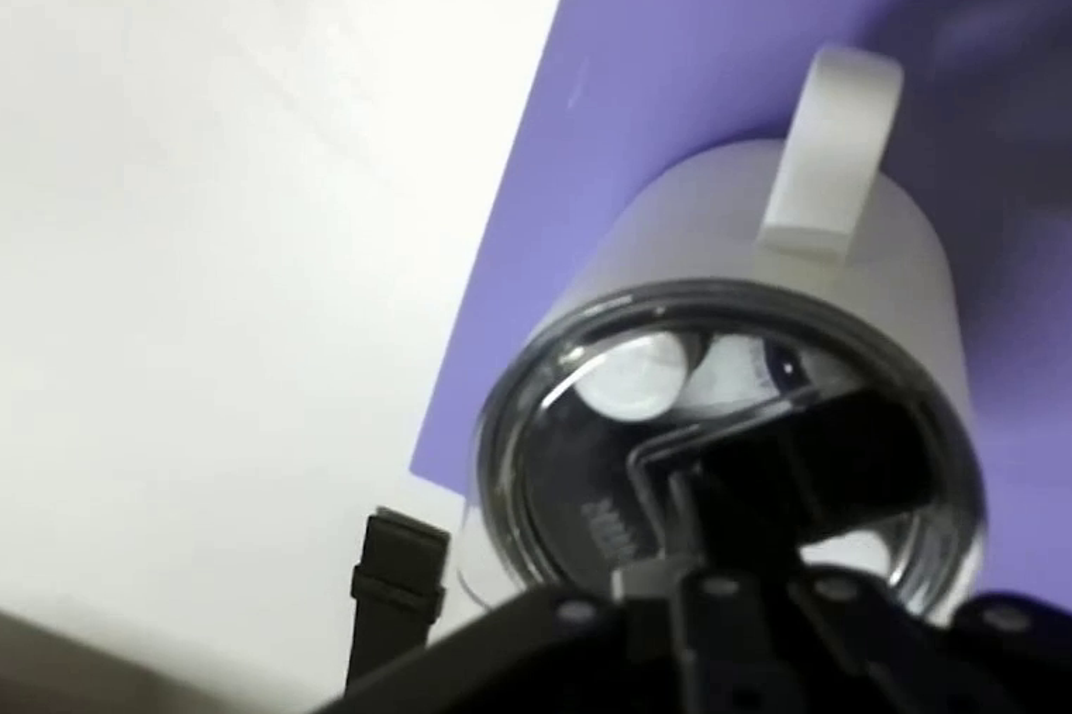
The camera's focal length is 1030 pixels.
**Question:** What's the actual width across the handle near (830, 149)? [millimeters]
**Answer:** 15 mm

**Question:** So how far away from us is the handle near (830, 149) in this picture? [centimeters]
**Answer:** 16.0 cm

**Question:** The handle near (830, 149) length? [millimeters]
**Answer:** 34 mm

